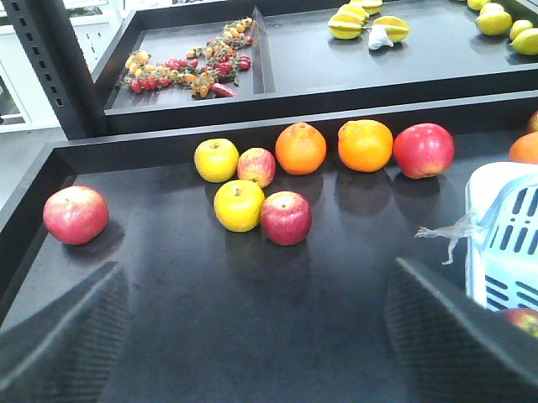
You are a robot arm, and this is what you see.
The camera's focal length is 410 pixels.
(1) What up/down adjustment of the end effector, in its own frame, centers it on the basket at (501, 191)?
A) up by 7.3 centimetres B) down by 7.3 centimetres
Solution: B
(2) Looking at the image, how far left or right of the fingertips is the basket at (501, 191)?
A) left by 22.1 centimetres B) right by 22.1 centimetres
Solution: B
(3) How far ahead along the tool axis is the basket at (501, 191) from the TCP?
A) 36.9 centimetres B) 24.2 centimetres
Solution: B
